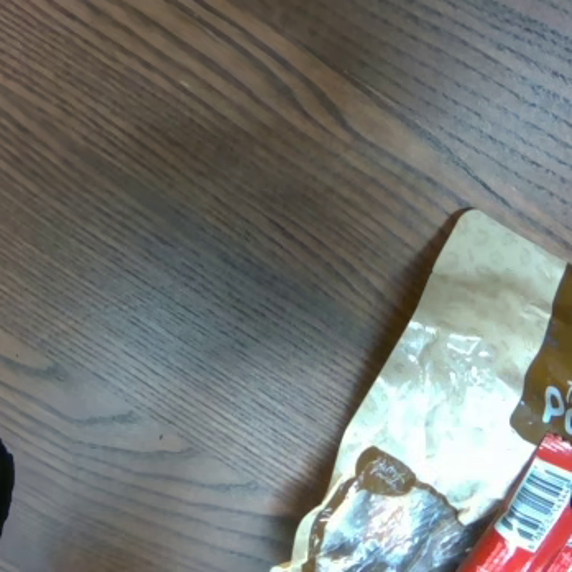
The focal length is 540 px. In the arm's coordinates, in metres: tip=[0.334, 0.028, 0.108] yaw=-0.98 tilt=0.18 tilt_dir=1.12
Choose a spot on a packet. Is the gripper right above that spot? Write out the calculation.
Packet: at (533, 355)
Going straight down, the gripper lands at: (311, 278)
Gap right in the image: about 0.079 m
Gap up in the image: about -0.020 m
Image right, in the arm's axes = (cos(yaw), sin(yaw)) = (cos(-0.98), sin(-0.98)) = (0.557, -0.830)
Image up, in the arm's axes = (-sin(yaw), cos(yaw)) = (0.830, 0.557)
Move = gap right * image right + gap up * image up = 0.079 * (0.557, -0.830) + (-0.020) * (0.830, 0.557) = (0.027, -0.077) m
Goal = tip + move = (0.334, 0.028) + (0.027, -0.077) = (0.361, -0.049) m
Distance to move = sqrt(0.027^2 + (-0.077)^2) = 0.082 m
Lined up (within 0.02 m)? 0.082 >= 0.02, so no
